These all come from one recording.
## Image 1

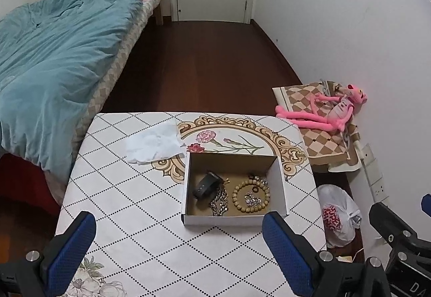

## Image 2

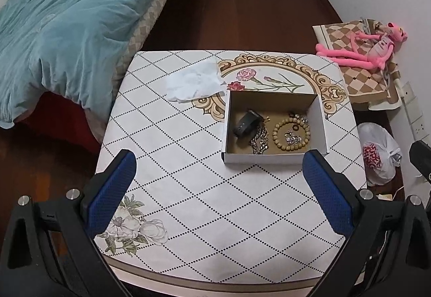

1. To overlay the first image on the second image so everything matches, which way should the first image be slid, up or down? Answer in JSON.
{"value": "up"}
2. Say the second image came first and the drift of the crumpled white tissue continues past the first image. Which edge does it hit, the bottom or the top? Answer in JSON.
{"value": "the bottom"}
